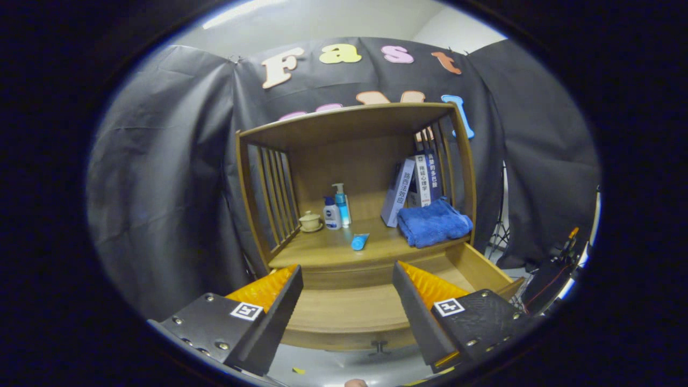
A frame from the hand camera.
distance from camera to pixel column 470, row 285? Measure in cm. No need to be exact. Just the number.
30

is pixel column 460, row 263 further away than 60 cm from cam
No.

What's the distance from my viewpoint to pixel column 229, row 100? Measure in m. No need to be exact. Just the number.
0.63

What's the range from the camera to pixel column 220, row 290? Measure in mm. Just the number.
565

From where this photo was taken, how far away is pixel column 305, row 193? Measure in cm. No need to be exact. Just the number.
70

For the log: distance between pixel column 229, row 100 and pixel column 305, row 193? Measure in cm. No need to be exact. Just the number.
76

